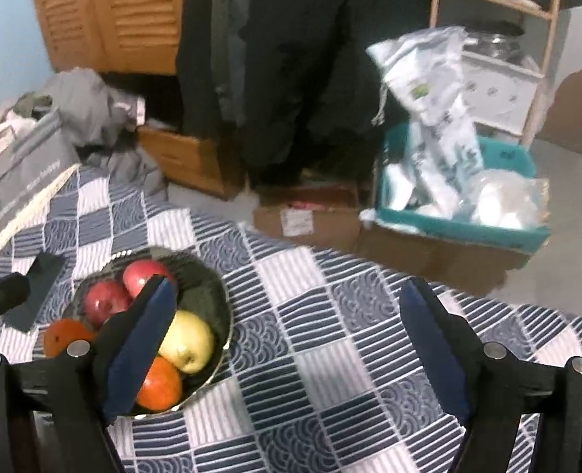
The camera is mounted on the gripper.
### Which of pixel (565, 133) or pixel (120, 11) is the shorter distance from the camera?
Pretty sure it's pixel (120, 11).

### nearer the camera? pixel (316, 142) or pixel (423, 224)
The closer one is pixel (423, 224).

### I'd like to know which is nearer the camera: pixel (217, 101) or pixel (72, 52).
pixel (217, 101)

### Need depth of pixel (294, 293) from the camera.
Depth: 42.7cm.

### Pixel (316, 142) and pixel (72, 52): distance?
They're about 88.8cm apart.

